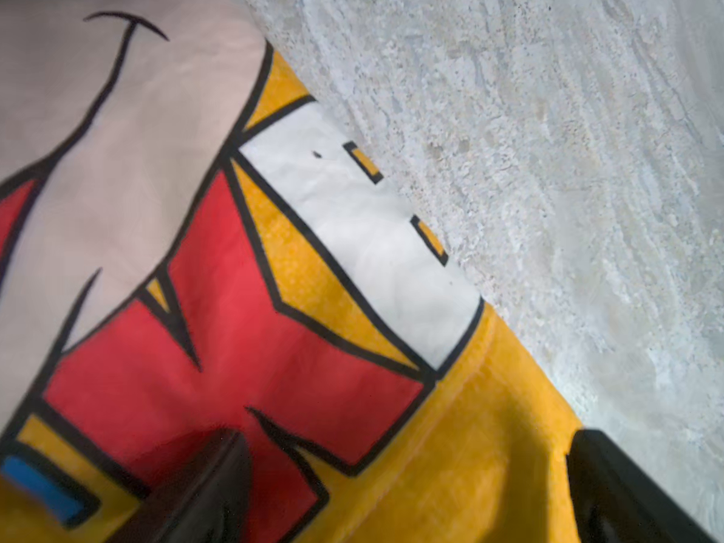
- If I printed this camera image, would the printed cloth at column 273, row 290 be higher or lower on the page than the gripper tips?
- Higher.
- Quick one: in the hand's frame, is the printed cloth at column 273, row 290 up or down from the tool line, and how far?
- Up: 2.7 cm.
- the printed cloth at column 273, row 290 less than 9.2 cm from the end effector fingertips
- Yes.
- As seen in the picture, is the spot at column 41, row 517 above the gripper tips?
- No.
